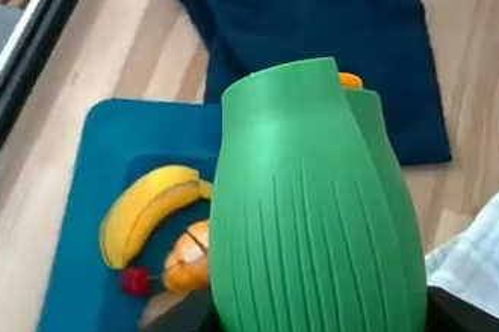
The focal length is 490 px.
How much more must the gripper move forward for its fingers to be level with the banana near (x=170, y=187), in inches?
approx. 10.1 inches
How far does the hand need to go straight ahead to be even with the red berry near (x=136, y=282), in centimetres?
approx. 22.3 centimetres
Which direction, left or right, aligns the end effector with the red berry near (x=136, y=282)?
left
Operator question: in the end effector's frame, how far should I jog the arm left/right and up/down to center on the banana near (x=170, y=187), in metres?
left: 0.095 metres and down: 0.041 metres
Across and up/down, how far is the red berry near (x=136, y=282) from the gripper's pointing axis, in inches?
left: 4.6 inches and down: 4.1 inches
